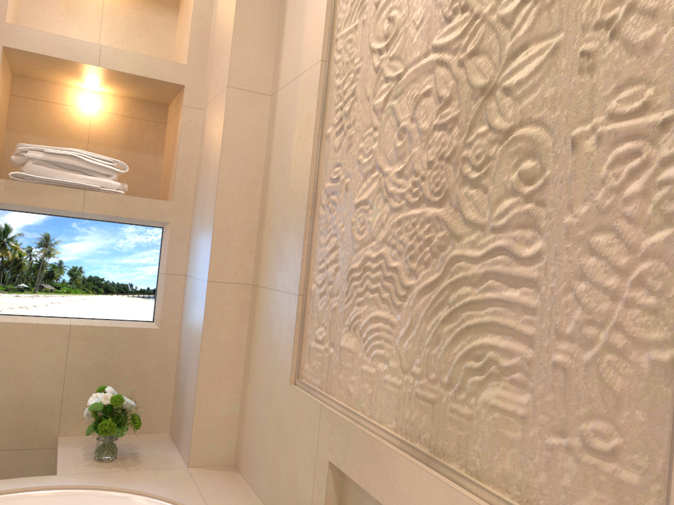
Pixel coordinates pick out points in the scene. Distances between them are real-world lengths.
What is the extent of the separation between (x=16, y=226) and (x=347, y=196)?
1267 millimetres

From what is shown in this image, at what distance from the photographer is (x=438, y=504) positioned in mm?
932

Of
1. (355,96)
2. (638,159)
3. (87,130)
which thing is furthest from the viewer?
(87,130)

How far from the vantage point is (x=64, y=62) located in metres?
2.07

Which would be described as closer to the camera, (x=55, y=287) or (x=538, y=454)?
(x=538, y=454)

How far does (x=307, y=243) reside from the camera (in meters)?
1.57

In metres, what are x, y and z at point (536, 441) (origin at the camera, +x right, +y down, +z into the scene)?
(0.27, 0.26, 0.79)

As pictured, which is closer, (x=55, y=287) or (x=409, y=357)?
(x=409, y=357)

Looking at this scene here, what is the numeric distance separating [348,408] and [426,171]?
543mm

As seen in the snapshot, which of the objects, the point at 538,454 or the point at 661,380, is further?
the point at 538,454

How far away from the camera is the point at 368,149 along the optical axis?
1.33m

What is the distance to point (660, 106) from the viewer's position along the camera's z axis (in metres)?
0.68

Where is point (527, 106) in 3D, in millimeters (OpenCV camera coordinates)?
(286, -220, 878)

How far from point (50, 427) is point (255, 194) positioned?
1.09 metres

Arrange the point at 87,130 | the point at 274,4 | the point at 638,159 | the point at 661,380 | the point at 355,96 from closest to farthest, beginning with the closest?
the point at 661,380
the point at 638,159
the point at 355,96
the point at 274,4
the point at 87,130

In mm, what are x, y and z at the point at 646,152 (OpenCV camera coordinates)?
(363, -118, 686)

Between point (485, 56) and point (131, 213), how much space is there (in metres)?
1.54

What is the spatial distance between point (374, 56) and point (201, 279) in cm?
98

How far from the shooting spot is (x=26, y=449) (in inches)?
78.9

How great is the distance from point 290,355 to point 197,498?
497 mm

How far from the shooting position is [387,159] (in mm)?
1258

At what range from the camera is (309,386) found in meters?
1.48

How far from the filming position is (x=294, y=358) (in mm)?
1564
